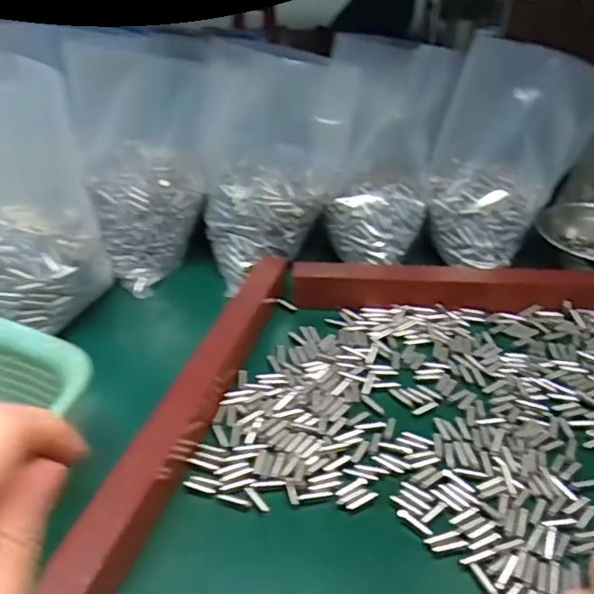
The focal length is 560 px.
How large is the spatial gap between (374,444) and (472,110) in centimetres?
32.1

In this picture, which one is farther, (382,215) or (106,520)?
(382,215)

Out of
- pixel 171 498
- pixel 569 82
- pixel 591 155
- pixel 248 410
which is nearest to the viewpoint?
pixel 171 498

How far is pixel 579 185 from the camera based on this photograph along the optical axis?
0.63 metres

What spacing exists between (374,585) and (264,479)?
9.4cm

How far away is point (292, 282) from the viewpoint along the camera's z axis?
20.98 inches

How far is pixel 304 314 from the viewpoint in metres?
0.52

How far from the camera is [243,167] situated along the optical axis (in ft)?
1.90

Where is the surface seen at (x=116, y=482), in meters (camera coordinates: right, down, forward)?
(-0.104, 0.107, 0.323)

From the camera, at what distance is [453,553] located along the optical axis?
0.33m

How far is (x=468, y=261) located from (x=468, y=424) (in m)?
0.20

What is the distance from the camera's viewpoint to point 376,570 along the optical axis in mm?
325

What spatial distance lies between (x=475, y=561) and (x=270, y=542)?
4.71 inches

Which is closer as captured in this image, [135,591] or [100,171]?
[135,591]

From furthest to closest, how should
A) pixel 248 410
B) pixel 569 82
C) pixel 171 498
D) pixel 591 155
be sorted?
pixel 591 155, pixel 569 82, pixel 248 410, pixel 171 498

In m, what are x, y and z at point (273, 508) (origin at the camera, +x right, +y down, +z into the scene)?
(-0.015, 0.134, 0.354)

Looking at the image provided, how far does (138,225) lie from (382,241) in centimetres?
23.8

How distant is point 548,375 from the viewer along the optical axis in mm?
452

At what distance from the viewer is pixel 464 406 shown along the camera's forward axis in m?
0.42

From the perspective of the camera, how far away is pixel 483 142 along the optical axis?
52.7 cm

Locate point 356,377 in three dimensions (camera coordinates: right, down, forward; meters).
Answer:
(0.047, 0.064, 0.446)

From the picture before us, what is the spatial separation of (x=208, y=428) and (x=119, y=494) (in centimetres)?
9.5

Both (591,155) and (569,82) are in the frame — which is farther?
(591,155)
